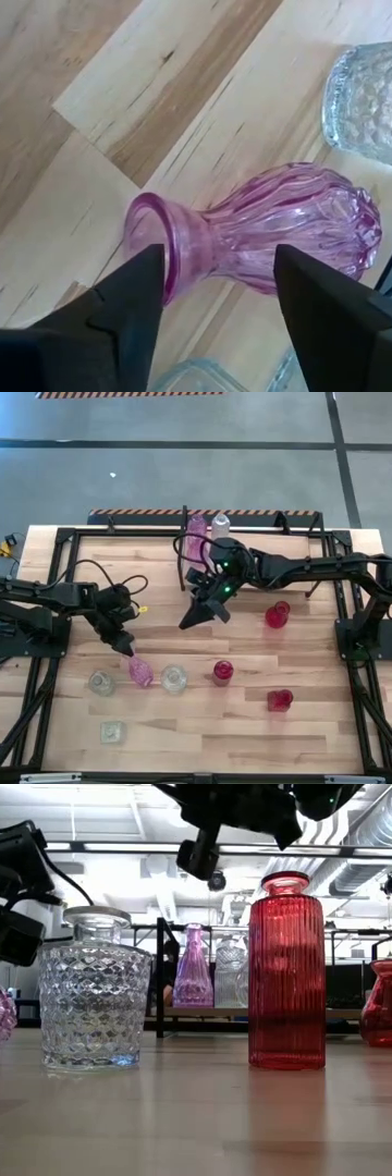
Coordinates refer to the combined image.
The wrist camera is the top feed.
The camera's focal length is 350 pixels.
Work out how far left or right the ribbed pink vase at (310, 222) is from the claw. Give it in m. 0.037m right.
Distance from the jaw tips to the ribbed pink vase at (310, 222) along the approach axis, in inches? Roughly 1.3in.
